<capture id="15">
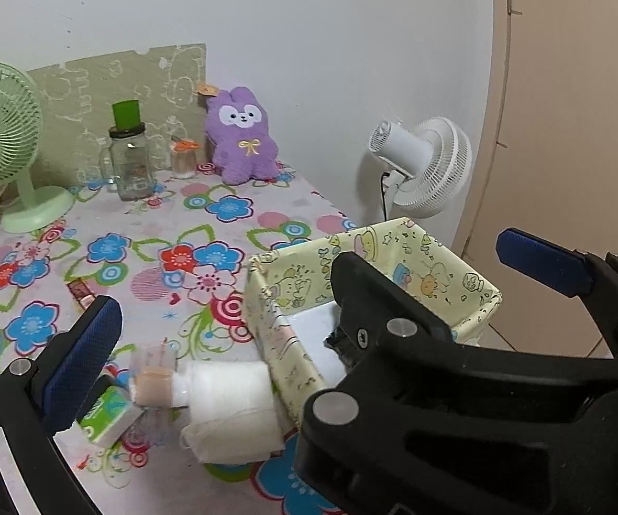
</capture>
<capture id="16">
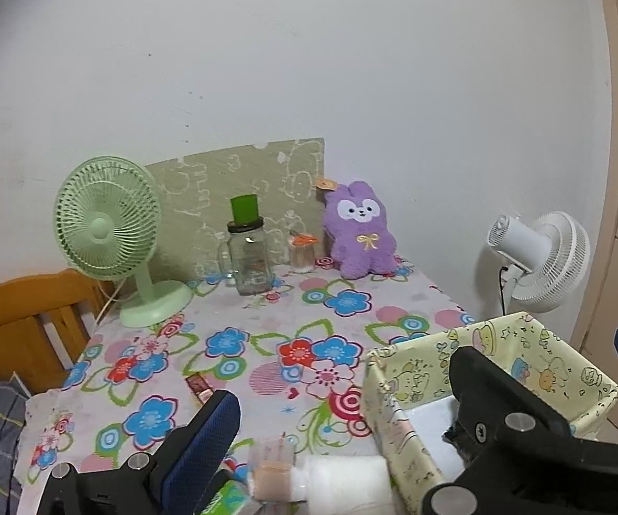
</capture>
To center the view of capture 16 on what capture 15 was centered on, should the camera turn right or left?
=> right
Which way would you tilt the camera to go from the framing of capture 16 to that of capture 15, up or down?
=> down
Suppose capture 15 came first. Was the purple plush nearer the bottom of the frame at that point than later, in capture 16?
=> no
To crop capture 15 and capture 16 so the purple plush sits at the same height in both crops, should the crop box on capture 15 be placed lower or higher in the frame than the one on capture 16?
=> higher
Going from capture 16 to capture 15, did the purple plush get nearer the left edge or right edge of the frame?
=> left edge
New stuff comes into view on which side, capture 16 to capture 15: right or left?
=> right
